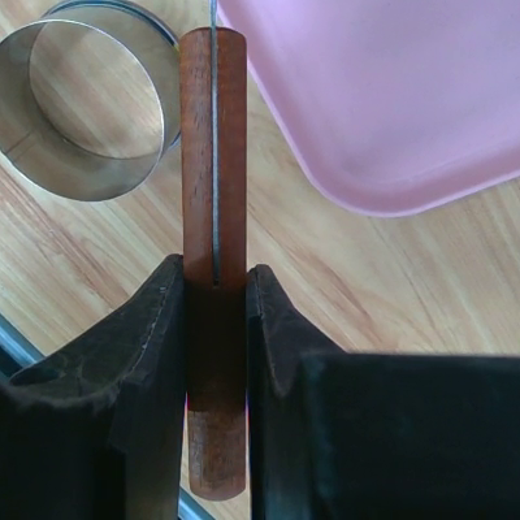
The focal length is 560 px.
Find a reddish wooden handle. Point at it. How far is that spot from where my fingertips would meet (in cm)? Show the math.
Where the fingertips would meet: at (219, 272), depth ≈ 14.9 cm
Reddish wooden handle: at (213, 291), depth ≈ 11.8 cm
Ahead = object depth − fingertip depth = 11.8 − 14.9 = -3.1 cm
Right of the fingertips ≈ 0.0 cm
Down from the fingertips ≈ 0.0 cm
Straight-line distance = √(ahead² + right² + down²) = √((-3.1)² + 0.0² + 0.0²) = 3.1 cm
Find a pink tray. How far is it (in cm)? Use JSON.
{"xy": [486, 31], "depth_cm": 18.8}
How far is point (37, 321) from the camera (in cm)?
29.3
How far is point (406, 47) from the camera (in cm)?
19.5
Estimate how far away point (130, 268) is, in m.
0.27
